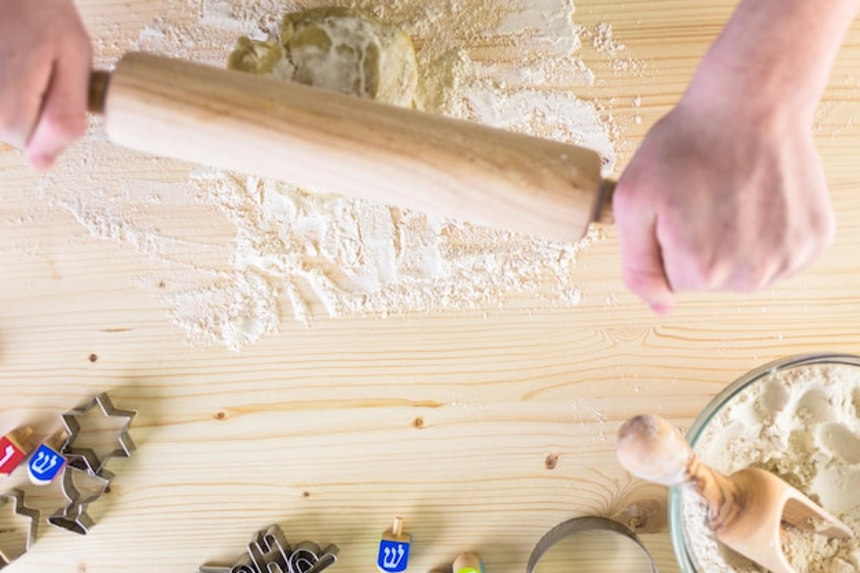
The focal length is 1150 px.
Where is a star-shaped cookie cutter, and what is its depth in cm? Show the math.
Location: (89, 454)
Opposite edges: (73, 466), (117, 408)
Apparent size = √((117 - 73)² + (466 - 408)²) = 73 px
Actual size ≈ 4.6 cm
Depth = focal length × actual size / apparent size = 1150 × 4.6 / 73 = 72.5 cm
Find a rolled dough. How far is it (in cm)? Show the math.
Location: (335, 55)
Opposite edges: (236, 43), (415, 66)
Apparent size = √((415 - 236)² + (66 - 43)²) = 180 px
Actual size ≈ 10.6 cm
Depth = focal length × actual size / apparent size = 1150 × 10.6 / 180 = 67.7 cm
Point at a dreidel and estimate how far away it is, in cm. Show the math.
Location: (47, 459)
Opposite edges: (35, 482), (63, 430)
Apparent size = √((63 - 35)² + (482 - 430)²) = 59 px
Actual size ≈ 3.7 cm
Depth = focal length × actual size / apparent size = 1150 × 3.7 / 59 = 72.1 cm
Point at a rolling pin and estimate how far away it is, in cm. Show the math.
Location: (349, 147)
Opposite edges: (89, 90), (609, 201)
Apparent size = √((609 - 89)² + (201 - 90)²) = 532 px
Actual size ≈ 26.5 cm
Depth = focal length × actual size / apparent size = 1150 × 26.5 / 532 = 57.3 cm
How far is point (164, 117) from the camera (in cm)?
57.2
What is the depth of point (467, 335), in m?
0.72
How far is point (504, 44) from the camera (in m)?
0.71
